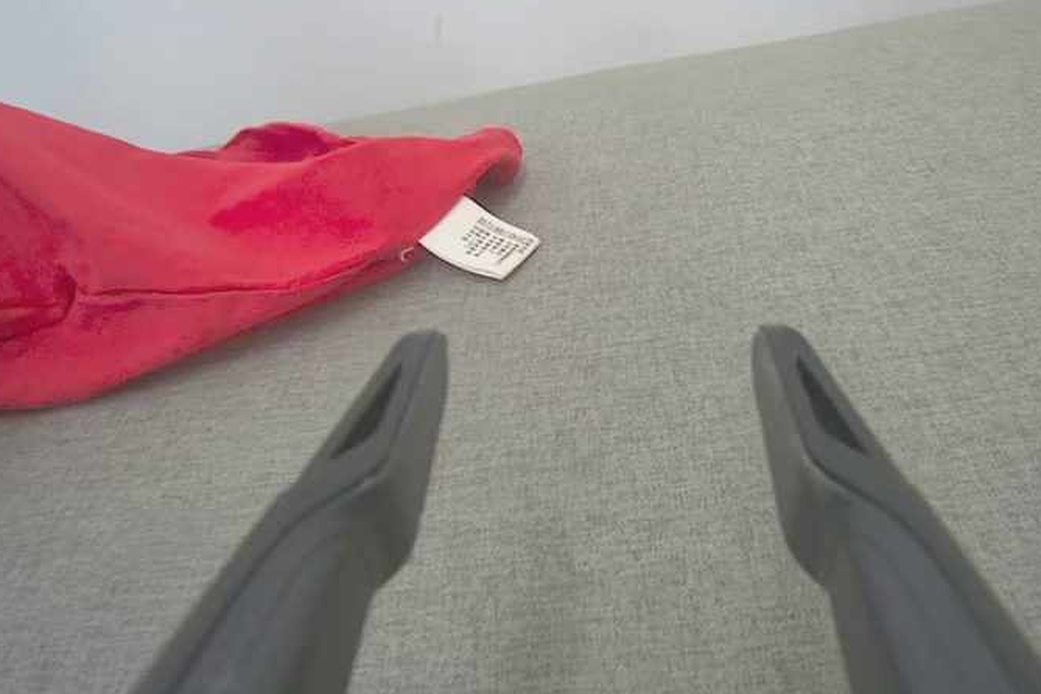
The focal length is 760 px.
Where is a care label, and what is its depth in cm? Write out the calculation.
Location: (480, 243)
Edges: (441, 221), (519, 265)
Span in the image = √((519 - 441)² + (265 - 221)²) = 90 px
Actual span ≈ 3.2 cm
Distance from the camera = focal length · actual span / span in the image = 760 · 3.2 / 90 = 27.0 cm
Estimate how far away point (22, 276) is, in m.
0.233
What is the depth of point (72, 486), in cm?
20.8
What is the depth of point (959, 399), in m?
0.185
